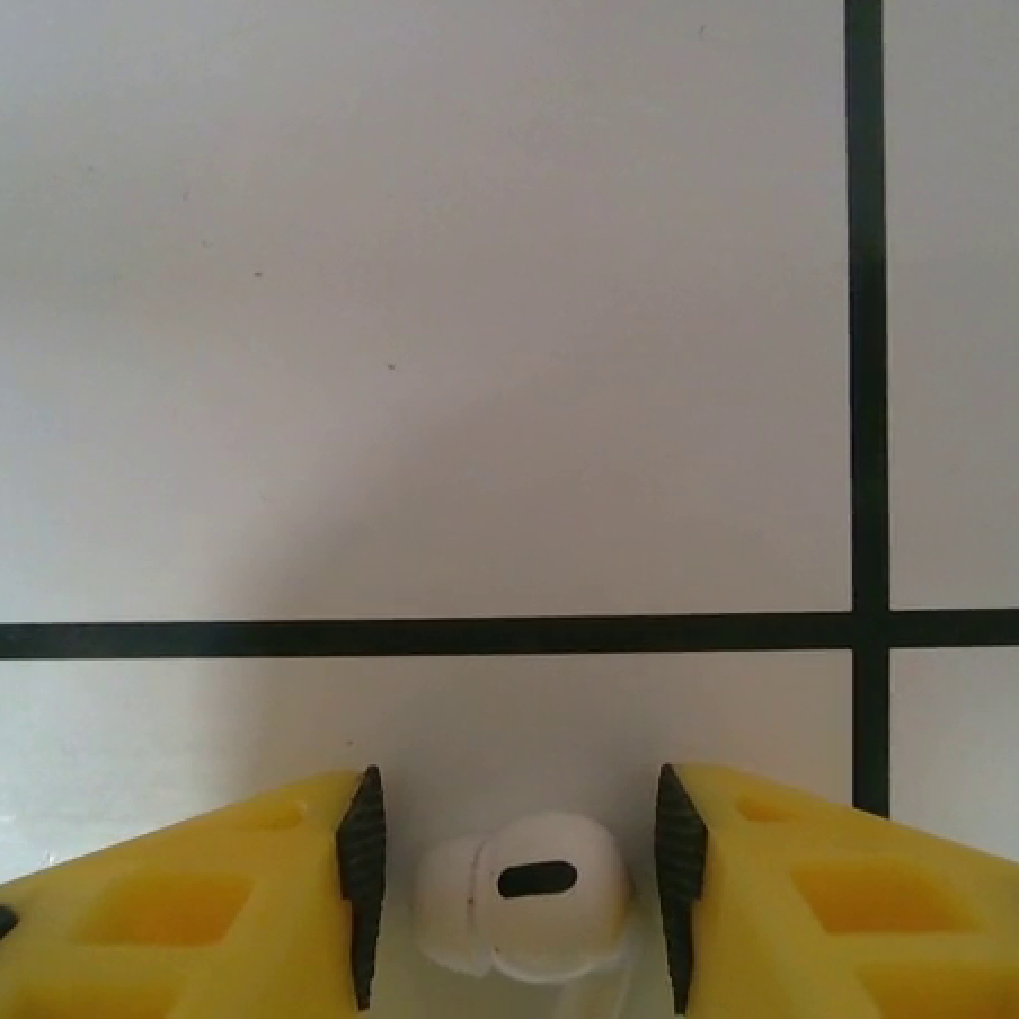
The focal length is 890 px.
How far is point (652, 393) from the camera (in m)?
0.093
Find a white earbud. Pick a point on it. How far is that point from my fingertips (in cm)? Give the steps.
Where the fingertips would meet: pixel (521, 815), depth ~ 9.3 cm
White earbud: pixel (526, 900), depth ~ 8.3 cm
Ahead = object depth - fingertip depth = 8.3 - 9.3 = -1.0 cm
Right of the fingertips ~ 0.0 cm
Down from the fingertips ~ 0.4 cm
Total distance = sqrt(ahead**2 + right**2 + down**2) = sqrt((-1.0)**2 + 0.0**2 + 0.4**2) = 1.1 cm
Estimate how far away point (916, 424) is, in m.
0.092
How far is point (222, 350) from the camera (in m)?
0.094
